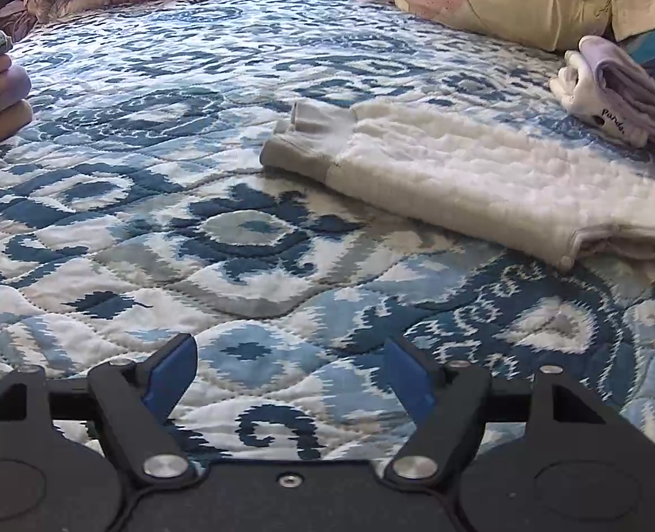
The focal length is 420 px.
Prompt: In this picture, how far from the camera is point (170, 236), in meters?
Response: About 0.260 m from the camera.

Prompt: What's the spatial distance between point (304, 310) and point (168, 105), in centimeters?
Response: It's about 31.0 cm.

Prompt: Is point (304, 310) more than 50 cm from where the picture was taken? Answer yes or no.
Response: No.

